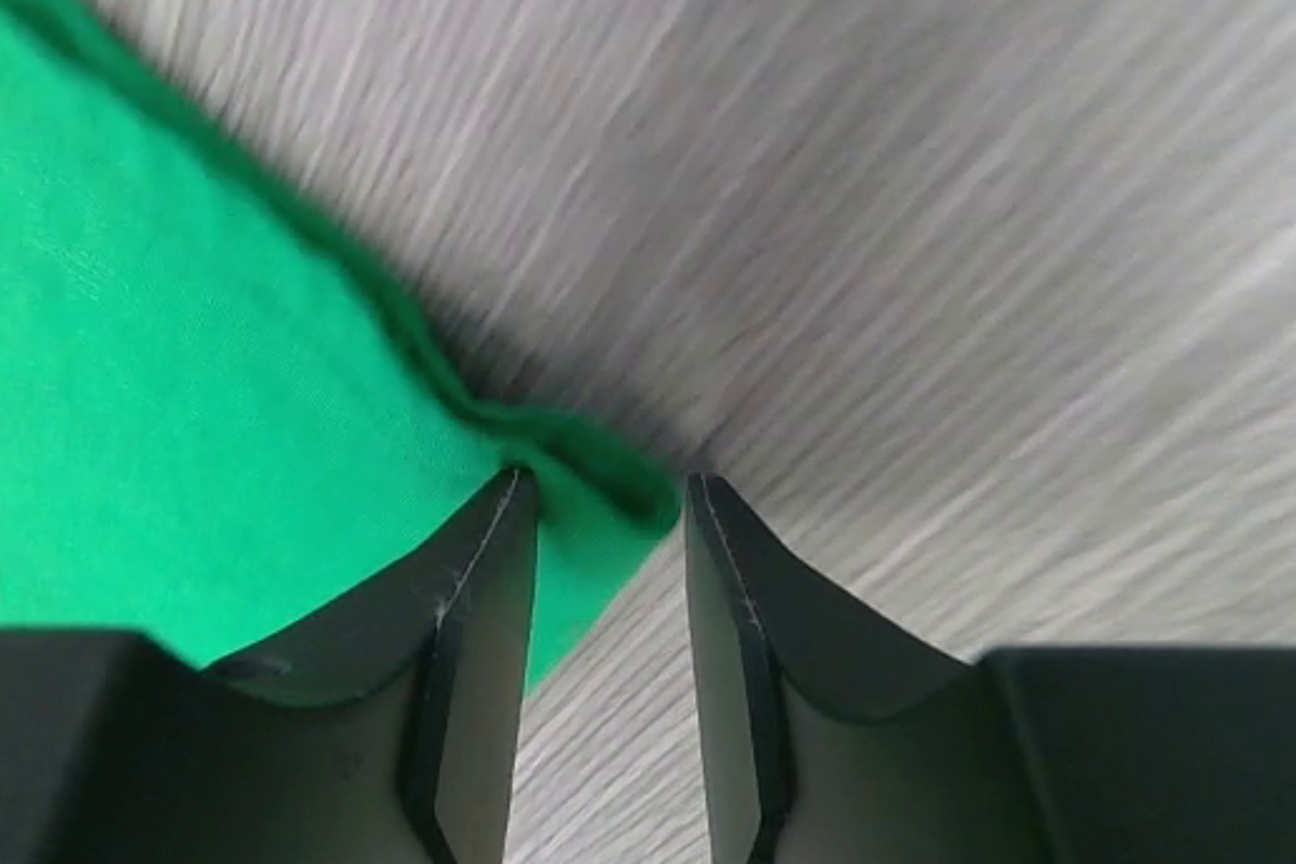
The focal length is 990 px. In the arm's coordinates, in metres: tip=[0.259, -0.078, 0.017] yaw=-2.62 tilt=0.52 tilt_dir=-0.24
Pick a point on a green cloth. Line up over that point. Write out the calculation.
Green cloth: pixel (126, 393)
Where the gripper would land: (617, 480)
Error right in the image: about -0.104 m
Error up in the image: about -0.008 m (as if seen from straight overhead; perspective puts the point's pixel above the landing spot)
Image right, in the arm's axes = (cos(yaw), sin(yaw)) = (cos(-2.62), sin(-2.62)) = (-0.867, -0.498)
Image up, in the arm's axes = (-sin(yaw), cos(yaw)) = (0.498, -0.867)
Move = error right * image right + error up * image up = -0.104 * (-0.867, -0.498) + (-0.008) * (0.498, -0.867) = (0.086, 0.059) m
Goal = tip + move = (0.259, -0.078) + (0.086, 0.059) = (0.345, -0.019) m
Distance to move = sqrt(0.086^2 + 0.059^2) = 0.104 m
Lined up before moving (within 0.02 m)? 0.104 >= 0.02, so no
